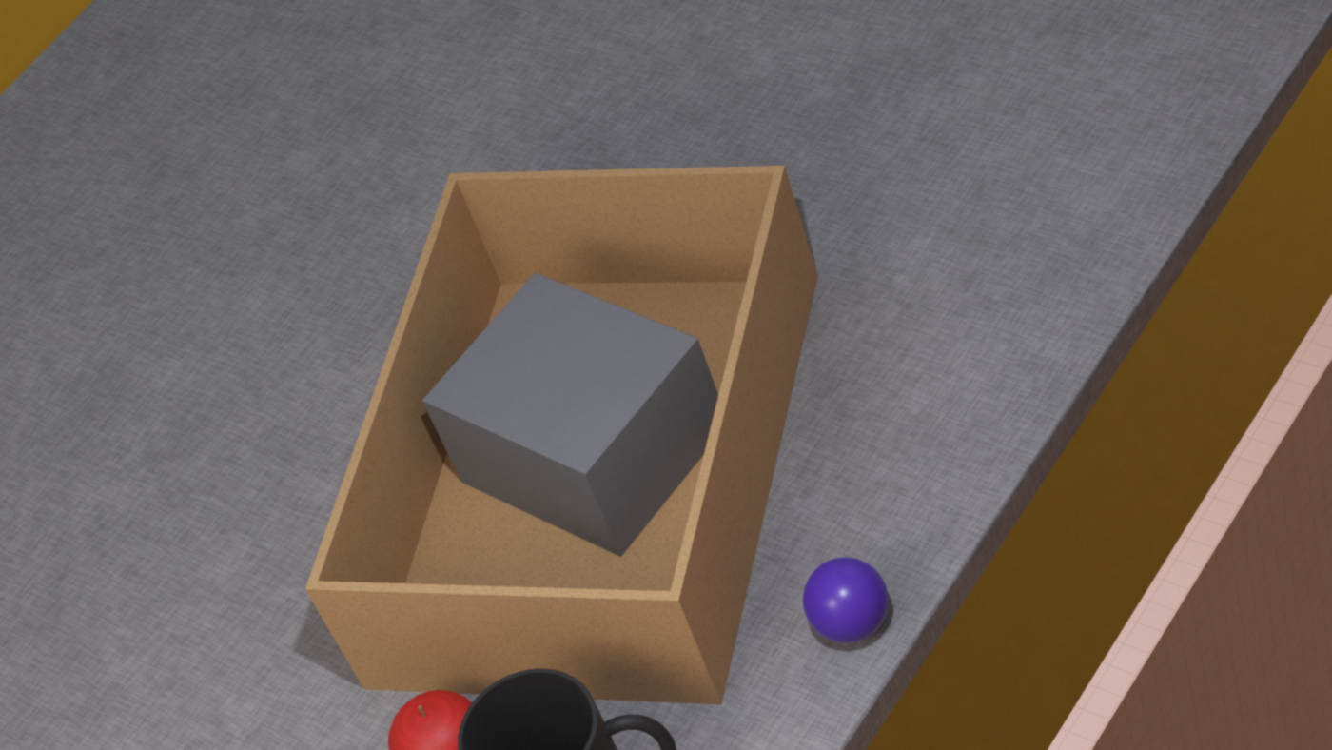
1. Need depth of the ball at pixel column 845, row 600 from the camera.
About 175 centimeters.
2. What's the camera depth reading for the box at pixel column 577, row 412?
About 184 centimeters.
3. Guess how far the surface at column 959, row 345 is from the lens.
About 193 centimeters.
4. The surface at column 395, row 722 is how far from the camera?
About 177 centimeters.
